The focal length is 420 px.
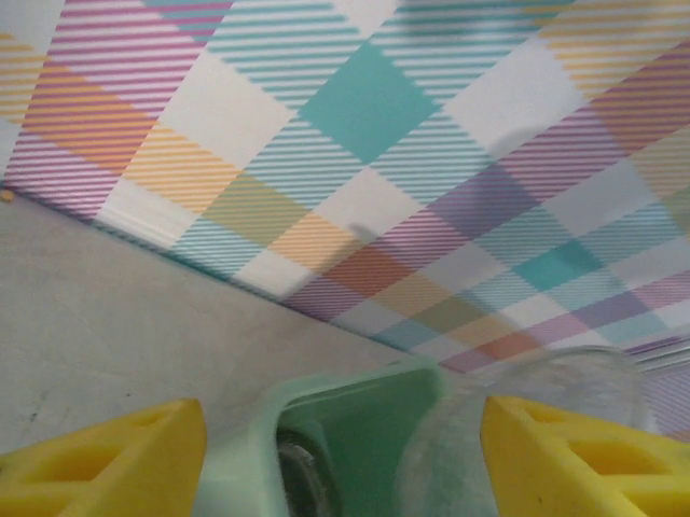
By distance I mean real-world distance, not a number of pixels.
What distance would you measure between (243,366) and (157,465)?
0.460 m

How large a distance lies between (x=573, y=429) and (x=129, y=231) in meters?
0.507

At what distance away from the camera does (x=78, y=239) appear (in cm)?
44.4

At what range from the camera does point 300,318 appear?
0.612 metres

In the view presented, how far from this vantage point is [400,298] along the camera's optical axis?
61.3cm

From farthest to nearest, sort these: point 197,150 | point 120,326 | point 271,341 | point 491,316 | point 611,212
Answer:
1. point 491,316
2. point 271,341
3. point 611,212
4. point 120,326
5. point 197,150

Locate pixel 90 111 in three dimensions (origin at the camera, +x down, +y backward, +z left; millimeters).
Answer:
(-128, -362, 215)

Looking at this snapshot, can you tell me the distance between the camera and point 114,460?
2.58 inches

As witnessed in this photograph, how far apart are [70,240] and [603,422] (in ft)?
1.613

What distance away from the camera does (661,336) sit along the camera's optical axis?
71.9cm

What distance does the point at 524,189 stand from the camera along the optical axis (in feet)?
1.432

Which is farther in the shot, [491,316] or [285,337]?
[491,316]

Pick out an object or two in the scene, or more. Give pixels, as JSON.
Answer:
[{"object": "held plate", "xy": [458, 442]}]

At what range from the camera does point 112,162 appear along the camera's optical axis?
408 mm

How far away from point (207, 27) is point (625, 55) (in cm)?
31.7

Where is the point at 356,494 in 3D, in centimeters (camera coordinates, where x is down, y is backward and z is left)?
(28.1, -50.3, -2.1)

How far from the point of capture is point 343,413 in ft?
1.732

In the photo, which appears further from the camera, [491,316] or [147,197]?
[491,316]
